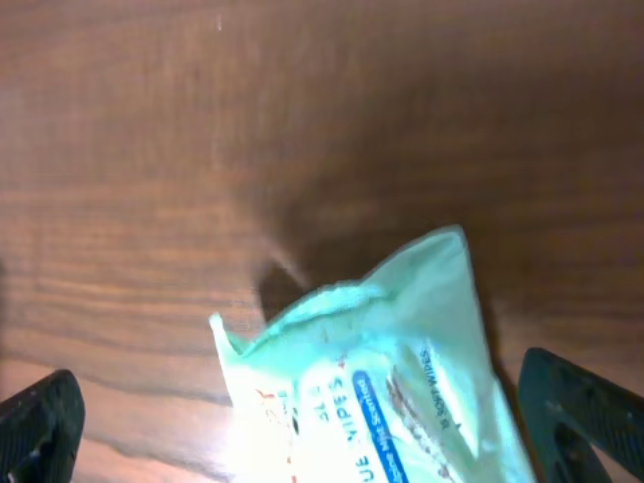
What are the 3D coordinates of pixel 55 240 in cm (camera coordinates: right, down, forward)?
(-11.3, 0.0, 17.5)

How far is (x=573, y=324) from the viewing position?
0.127m

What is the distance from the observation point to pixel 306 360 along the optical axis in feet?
0.389

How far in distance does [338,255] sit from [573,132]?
7.6 centimetres

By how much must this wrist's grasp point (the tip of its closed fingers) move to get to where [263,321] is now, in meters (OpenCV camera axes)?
(-0.013, -0.007, 0.056)

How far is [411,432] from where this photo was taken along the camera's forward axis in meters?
0.113

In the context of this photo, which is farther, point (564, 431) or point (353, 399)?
point (353, 399)

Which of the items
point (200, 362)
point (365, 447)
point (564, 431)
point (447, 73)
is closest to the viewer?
point (564, 431)

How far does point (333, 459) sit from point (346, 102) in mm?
106

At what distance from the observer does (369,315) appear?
4.82 inches

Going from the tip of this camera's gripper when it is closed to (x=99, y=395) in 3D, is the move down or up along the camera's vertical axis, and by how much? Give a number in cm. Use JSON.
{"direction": "down", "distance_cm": 2.8}

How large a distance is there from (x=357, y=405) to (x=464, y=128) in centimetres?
8.6

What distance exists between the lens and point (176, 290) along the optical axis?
16.0 centimetres

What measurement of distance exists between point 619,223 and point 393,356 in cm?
7.1

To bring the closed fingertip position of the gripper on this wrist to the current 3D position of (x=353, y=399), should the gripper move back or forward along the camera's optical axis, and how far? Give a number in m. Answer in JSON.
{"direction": "forward", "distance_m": 0.019}

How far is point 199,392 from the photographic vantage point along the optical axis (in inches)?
6.21

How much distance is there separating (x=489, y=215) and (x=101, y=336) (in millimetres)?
150

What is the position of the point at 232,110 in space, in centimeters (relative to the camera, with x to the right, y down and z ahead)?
(-3.2, -4.7, 15.3)

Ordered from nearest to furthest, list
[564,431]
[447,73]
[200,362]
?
[564,431], [447,73], [200,362]

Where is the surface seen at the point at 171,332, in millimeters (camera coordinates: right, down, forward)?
(-57, 34, 160)

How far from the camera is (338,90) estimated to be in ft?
0.470

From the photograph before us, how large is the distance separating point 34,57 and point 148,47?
0.195 ft

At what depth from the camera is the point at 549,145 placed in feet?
0.421

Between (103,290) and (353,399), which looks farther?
(103,290)

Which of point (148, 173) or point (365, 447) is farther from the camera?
point (148, 173)

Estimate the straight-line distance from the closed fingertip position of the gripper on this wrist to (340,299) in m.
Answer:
0.038

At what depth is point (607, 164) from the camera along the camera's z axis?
0.125 metres
